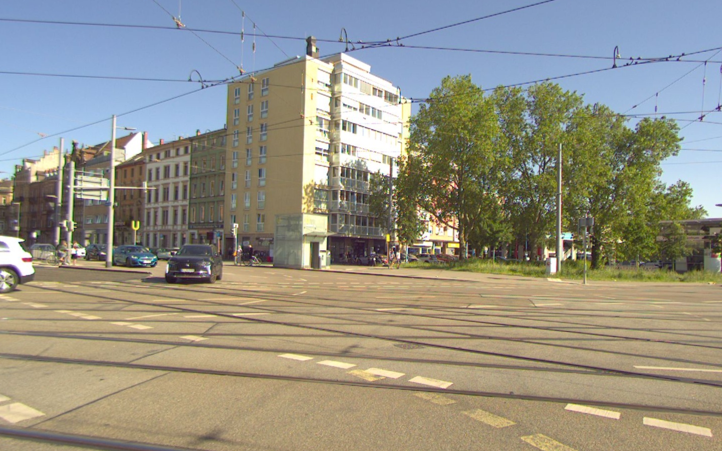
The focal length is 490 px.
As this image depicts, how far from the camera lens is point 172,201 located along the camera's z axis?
74.9m

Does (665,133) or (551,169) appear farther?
(665,133)

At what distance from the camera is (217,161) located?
67.5 meters

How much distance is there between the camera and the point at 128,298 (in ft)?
41.0

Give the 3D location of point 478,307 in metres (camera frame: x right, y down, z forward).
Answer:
(3.03, 2.03, 12.54)

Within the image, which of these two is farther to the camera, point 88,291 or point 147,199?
point 147,199

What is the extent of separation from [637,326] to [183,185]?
235 ft

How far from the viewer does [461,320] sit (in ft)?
33.4

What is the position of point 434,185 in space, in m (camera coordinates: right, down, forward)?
(8.27, -4.37, 55.69)

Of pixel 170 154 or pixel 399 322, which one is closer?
pixel 399 322

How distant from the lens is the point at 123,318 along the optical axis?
9386mm

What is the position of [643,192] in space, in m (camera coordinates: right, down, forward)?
(29.58, -3.31, 51.29)

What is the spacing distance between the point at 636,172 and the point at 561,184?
9048mm

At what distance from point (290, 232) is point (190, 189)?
3819 cm

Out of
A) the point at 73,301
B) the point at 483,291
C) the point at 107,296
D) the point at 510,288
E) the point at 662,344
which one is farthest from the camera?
the point at 510,288

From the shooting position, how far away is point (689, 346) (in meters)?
7.86

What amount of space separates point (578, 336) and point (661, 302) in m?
9.00

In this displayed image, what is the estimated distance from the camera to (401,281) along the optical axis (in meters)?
21.7

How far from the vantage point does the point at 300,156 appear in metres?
56.1

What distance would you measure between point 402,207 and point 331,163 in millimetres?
12209

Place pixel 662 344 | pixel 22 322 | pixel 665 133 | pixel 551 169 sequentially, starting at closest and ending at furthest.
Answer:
pixel 662 344
pixel 22 322
pixel 551 169
pixel 665 133

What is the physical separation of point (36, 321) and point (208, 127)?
63.2 m

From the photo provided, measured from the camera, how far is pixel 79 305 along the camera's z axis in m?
10.9
